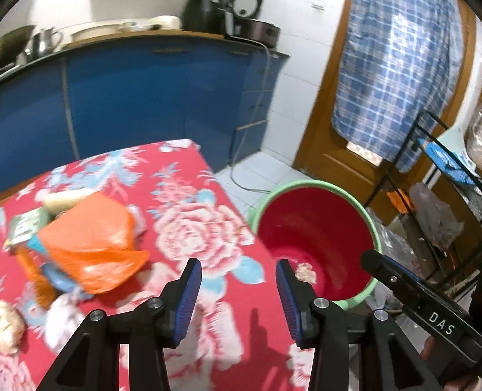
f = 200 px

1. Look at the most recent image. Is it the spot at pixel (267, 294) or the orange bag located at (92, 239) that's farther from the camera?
the spot at pixel (267, 294)
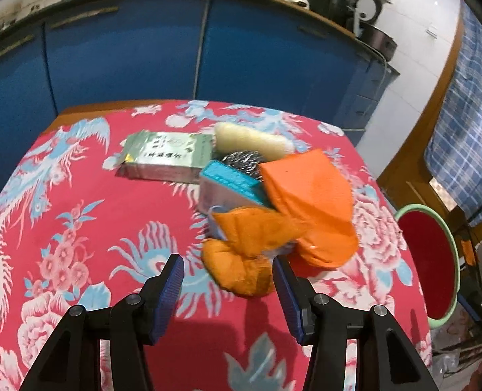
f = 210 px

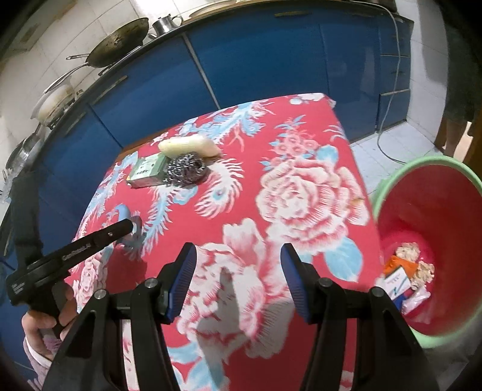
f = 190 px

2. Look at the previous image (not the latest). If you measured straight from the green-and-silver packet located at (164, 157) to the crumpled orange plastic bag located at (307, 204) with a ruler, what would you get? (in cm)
13.9 cm
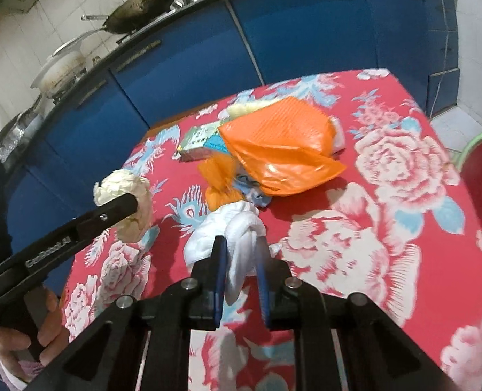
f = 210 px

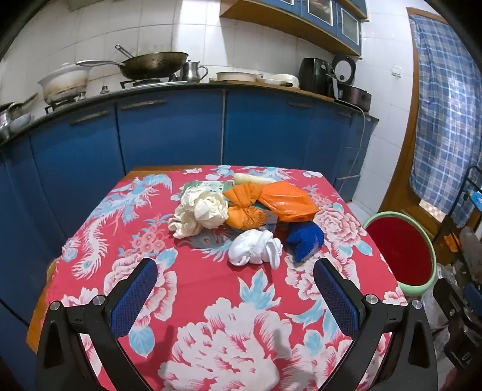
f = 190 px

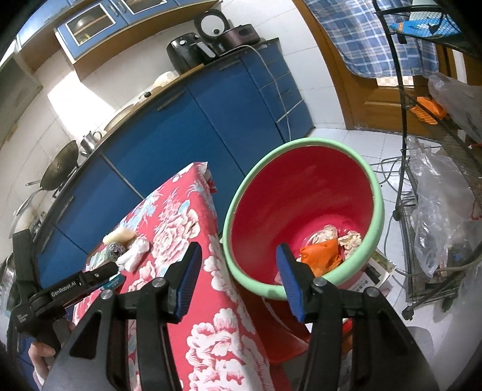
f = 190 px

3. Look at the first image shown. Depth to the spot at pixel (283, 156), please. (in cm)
152.2 cm
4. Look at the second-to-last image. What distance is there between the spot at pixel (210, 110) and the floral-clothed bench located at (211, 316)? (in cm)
63.1 cm
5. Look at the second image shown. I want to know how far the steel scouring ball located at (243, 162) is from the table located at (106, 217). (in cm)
14.1 cm
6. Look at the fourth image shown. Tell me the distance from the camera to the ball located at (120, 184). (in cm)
16.9 cm
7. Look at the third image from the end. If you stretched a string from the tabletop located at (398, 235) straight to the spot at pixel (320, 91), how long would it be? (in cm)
26.6 cm
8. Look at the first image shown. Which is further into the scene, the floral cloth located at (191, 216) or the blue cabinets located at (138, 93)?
the blue cabinets
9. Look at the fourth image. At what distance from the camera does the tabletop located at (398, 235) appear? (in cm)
13.4 cm
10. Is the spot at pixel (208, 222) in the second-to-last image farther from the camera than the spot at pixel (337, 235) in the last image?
no
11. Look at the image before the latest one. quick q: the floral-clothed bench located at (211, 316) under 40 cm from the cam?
yes
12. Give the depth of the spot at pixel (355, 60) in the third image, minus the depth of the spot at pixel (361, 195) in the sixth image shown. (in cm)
24.5 cm
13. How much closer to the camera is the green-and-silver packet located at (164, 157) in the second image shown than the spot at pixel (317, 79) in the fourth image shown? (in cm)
14.2 cm
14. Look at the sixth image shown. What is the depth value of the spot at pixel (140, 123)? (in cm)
63.7 cm
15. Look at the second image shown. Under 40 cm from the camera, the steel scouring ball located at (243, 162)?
yes
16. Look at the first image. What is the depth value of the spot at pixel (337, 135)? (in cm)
119.8 cm
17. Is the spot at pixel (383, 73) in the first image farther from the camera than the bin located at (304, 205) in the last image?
yes
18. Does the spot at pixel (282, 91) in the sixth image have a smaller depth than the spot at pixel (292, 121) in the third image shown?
no
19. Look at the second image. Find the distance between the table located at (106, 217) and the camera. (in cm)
16.3 cm
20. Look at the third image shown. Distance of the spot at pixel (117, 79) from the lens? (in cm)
39.4 cm
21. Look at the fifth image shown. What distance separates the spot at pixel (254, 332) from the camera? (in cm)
16.7 cm
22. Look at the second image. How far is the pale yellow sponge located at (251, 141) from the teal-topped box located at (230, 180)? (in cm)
7.0 cm
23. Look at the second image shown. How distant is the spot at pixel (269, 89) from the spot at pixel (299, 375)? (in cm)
72.7 cm
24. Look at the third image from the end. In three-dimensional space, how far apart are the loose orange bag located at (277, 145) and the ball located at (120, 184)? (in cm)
14.0 cm
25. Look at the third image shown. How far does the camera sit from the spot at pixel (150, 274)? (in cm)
18.8 cm
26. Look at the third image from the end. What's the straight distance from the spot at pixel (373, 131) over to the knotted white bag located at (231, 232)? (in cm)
20.6 cm
